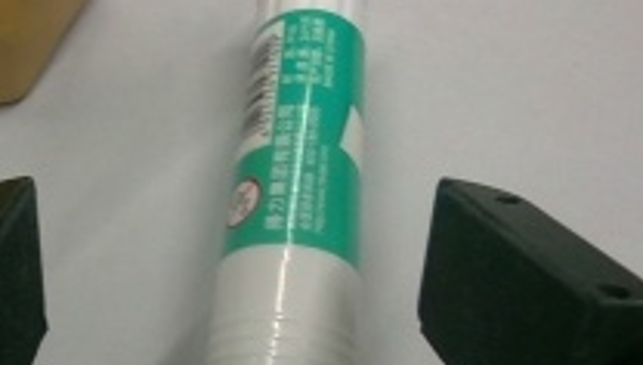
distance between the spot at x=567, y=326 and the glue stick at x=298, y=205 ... 5.2cm
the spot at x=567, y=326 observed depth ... 7.9cm
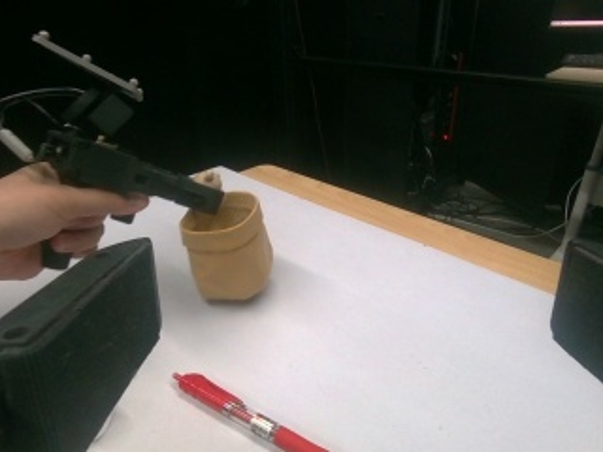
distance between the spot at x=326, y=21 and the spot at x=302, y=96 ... 27.1cm
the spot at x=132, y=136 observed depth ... 111.8cm
